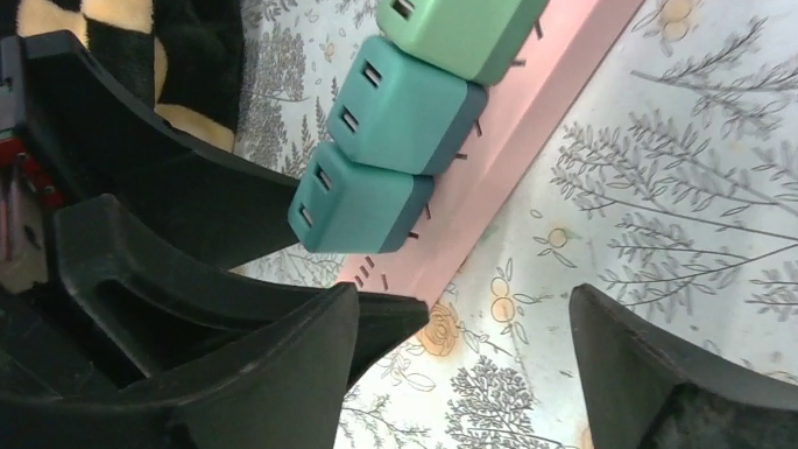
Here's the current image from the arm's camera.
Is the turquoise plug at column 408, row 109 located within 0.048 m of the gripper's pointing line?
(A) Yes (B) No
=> (A)
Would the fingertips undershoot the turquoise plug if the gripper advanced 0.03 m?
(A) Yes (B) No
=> (A)
